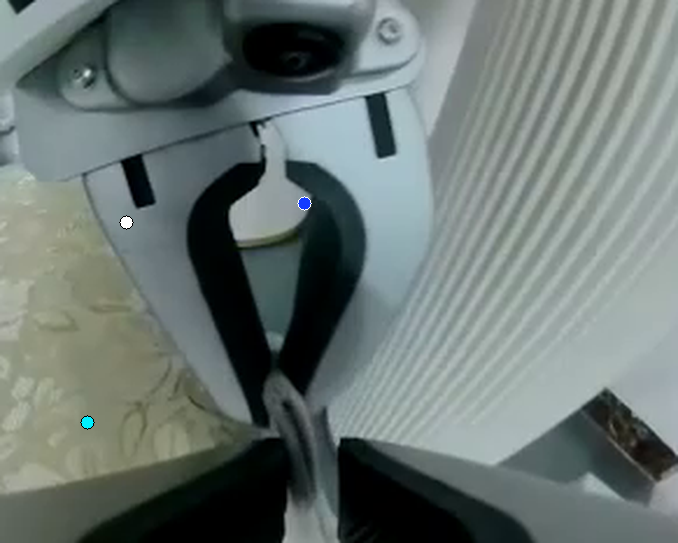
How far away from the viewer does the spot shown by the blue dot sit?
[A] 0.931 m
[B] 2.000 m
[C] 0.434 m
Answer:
[A]
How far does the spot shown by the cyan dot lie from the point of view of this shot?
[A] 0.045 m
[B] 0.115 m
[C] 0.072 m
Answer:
[B]
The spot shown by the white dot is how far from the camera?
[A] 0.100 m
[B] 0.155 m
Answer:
[A]
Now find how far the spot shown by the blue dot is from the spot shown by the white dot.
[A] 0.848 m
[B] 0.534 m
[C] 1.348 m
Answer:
[A]
